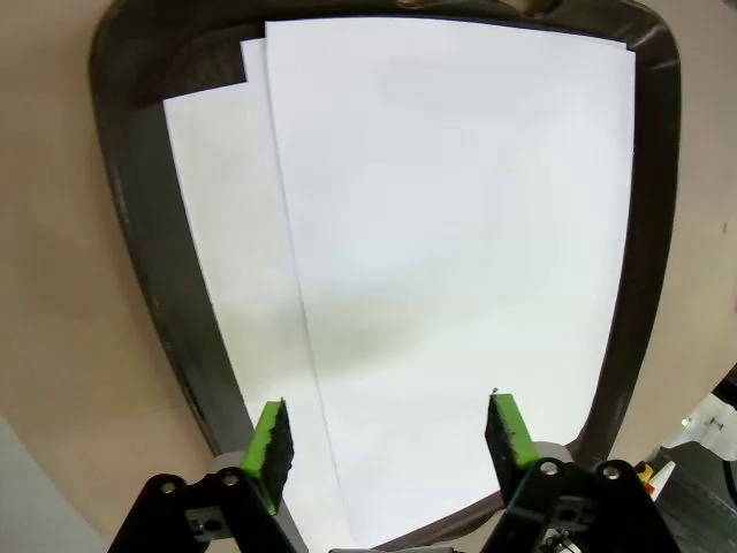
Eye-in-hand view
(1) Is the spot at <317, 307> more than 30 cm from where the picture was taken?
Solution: No
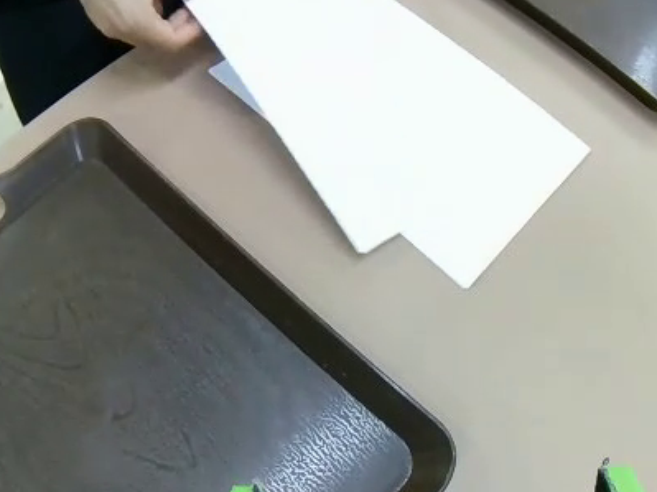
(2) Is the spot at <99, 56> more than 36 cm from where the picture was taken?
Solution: Yes
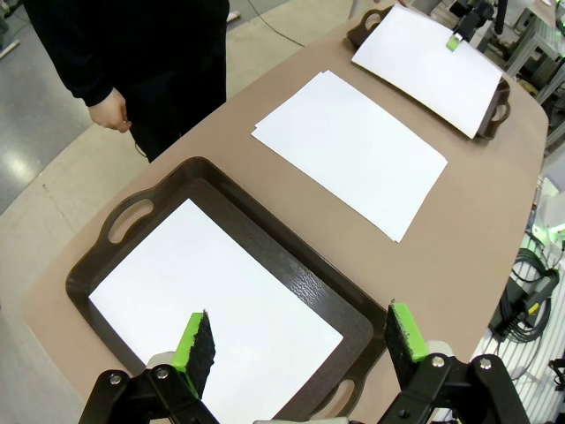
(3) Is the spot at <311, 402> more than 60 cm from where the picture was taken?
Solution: No
